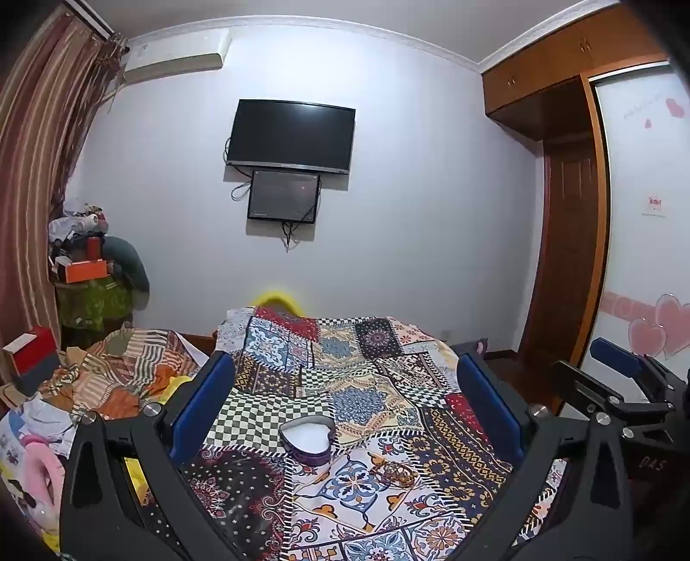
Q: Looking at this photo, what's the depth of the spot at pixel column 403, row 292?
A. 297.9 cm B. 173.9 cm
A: B.
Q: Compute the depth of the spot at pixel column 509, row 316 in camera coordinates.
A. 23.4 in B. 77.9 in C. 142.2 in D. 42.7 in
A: B.
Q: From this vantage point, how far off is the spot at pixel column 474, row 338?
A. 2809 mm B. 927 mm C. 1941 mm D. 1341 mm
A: C.
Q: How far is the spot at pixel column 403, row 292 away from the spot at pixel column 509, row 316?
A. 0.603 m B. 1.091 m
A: B.
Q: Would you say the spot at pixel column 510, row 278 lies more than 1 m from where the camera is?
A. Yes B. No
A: A.
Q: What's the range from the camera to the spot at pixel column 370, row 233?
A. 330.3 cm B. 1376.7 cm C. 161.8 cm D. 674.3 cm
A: C.
